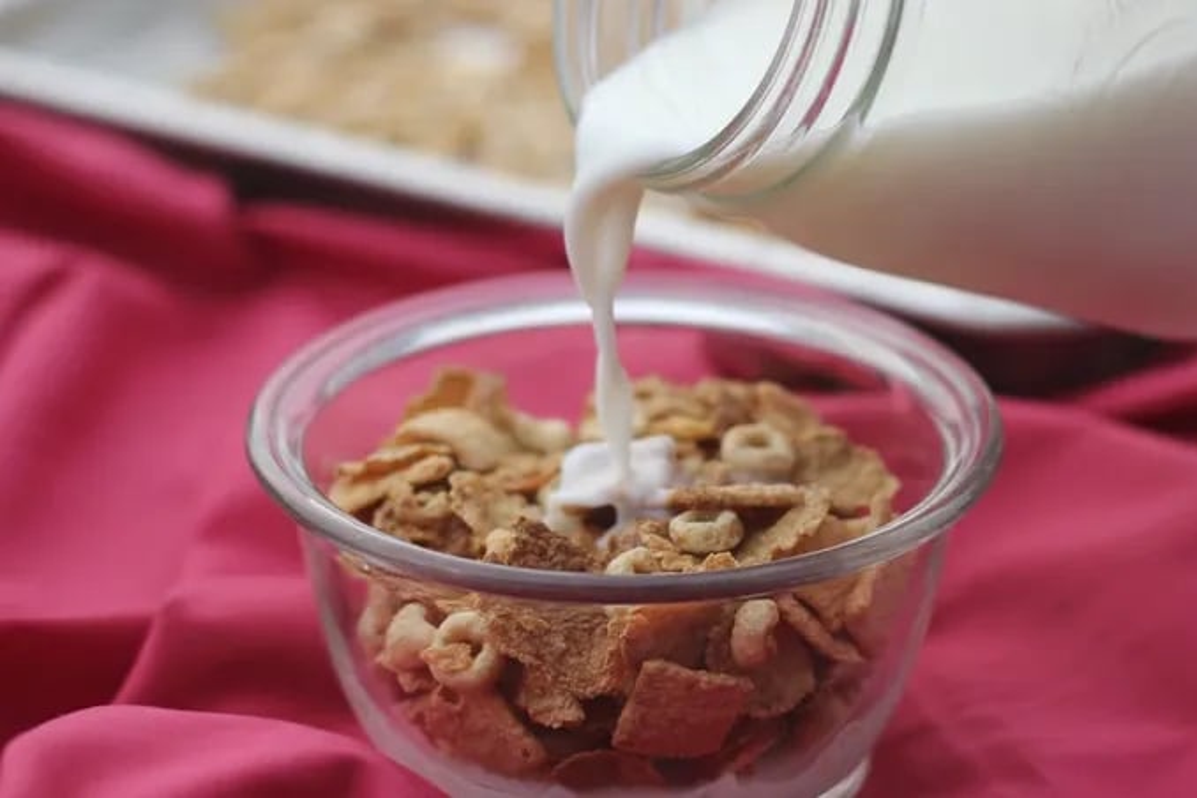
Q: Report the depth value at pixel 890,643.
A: 0.414 metres
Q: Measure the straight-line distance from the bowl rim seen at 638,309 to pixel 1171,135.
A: 0.104 metres
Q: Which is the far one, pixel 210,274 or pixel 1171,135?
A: pixel 210,274
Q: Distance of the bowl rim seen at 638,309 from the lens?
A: 0.480 metres
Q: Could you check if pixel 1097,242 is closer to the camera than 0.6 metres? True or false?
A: true
